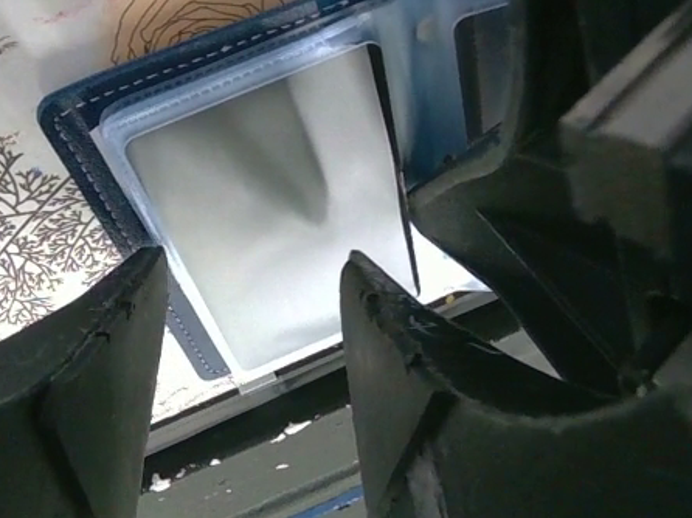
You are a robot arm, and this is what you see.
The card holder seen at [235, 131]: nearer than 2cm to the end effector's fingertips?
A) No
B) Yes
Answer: A
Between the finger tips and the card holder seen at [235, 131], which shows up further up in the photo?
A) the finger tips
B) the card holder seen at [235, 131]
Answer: B
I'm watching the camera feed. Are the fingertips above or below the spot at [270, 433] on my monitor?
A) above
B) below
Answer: A
